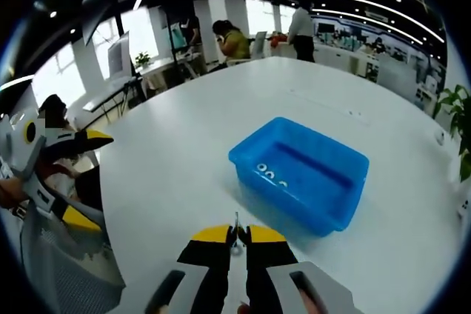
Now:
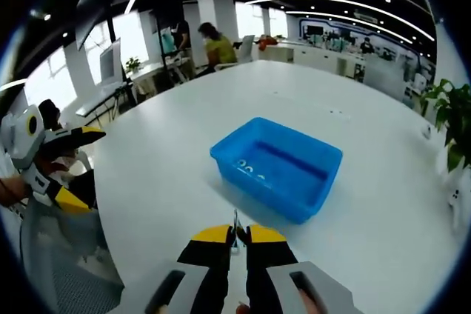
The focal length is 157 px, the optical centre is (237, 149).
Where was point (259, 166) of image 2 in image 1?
[281, 171]
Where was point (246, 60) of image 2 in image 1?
[259, 56]
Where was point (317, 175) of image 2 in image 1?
[341, 183]
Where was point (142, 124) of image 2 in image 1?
[152, 121]
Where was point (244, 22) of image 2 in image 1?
[255, 18]
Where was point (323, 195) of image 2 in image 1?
[352, 207]
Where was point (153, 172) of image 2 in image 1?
[164, 174]
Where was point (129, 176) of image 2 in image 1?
[138, 177]
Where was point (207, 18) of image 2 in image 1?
[218, 14]
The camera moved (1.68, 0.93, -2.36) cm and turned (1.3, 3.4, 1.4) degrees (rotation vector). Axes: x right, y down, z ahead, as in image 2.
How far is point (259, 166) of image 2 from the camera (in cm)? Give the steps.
Match in image 1: (281, 171)
Lens distortion: small
With the camera's turn undone = (281, 171) rotated by (-1.3, -3.4, -1.4) degrees = (272, 173)
Disparity in x = 272 - 259 = 13 px
Pixels from centre = 272 - 237 = 35 px
Depth = (focal length * move right - pixels from centre * move ahead) / disparity = (157 * 1.68 - 35 * (-2.36)) / 13 = (263.76 - (-82.6)) / 13 = 346.36 / 13 = 26.6 cm
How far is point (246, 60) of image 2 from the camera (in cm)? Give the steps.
Match in image 1: (259, 56)
Lens distortion: too large to triangulate
Depth: about 171.9 cm
